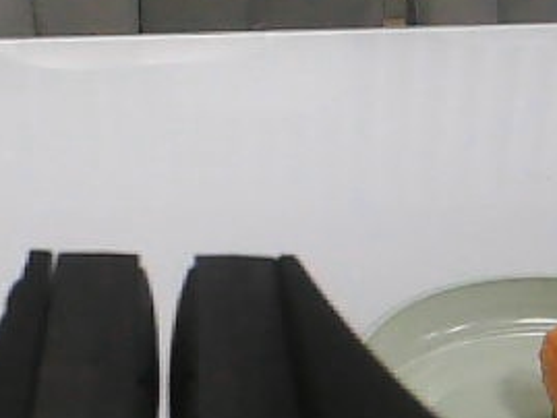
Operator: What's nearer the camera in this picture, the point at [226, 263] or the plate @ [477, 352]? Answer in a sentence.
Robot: In this photo, of the point at [226, 263] and the plate @ [477, 352], the one closer to the camera is the point at [226, 263].
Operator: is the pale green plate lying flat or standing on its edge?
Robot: it's lying flat on the white surface.
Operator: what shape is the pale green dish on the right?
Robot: round, partly out of view
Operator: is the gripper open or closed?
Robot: nearly closed, with a narrow gap
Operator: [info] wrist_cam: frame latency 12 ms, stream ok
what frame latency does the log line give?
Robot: 12 ms
